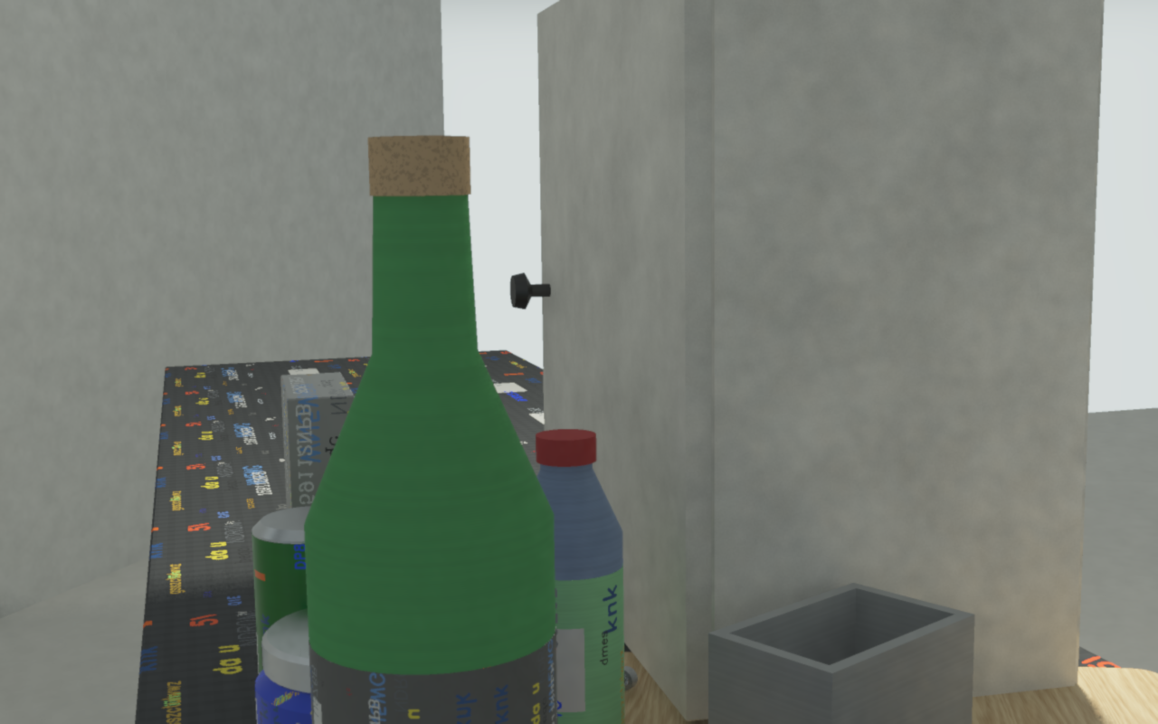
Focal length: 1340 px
The distance between the lens and the bottle at (584, 580) is 0.644 metres.
From where the picture was taken, the surface at (213, 221) is about 4.153 metres away.
From the look of it, the surface at (324, 440) is 0.709 metres from the camera.
Of the surface at (436, 496) and the surface at (281, 621), the one in front from the camera's view is the surface at (436, 496).
